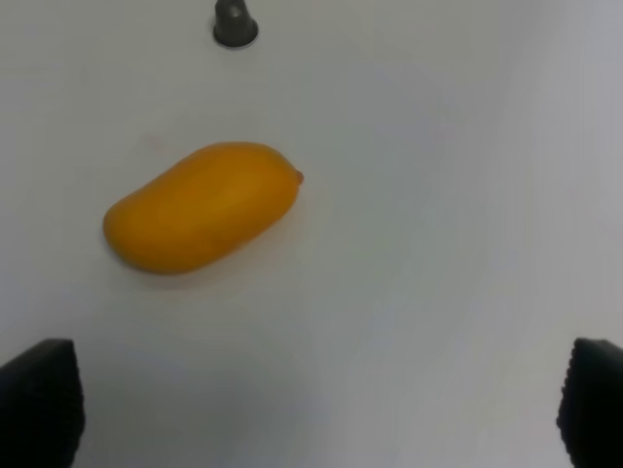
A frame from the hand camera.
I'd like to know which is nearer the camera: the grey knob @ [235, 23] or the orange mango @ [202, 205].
The orange mango
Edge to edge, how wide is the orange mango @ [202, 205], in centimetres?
6.3 centimetres
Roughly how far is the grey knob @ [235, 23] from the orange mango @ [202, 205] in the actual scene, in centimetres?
17.6 centimetres
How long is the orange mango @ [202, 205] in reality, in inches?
4.5 inches
